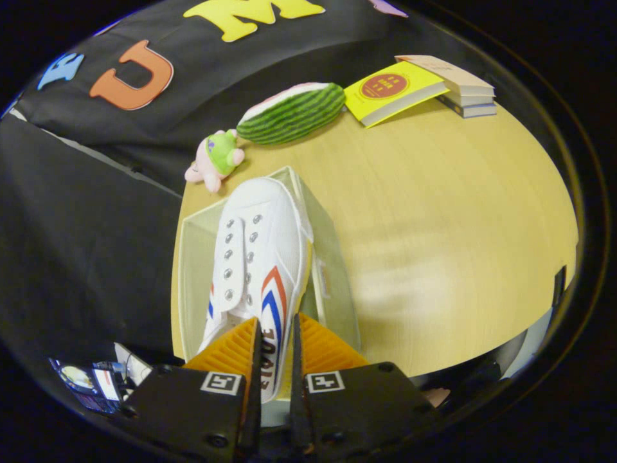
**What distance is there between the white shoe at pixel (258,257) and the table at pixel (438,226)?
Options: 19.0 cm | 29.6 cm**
29.6 cm

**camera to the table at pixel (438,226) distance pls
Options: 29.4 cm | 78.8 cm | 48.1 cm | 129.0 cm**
29.4 cm

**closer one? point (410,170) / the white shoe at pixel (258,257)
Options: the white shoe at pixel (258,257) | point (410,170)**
the white shoe at pixel (258,257)

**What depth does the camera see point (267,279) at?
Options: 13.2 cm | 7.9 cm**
13.2 cm

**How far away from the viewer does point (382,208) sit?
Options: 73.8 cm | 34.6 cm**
34.6 cm

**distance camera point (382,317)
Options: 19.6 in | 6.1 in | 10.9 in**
10.9 in

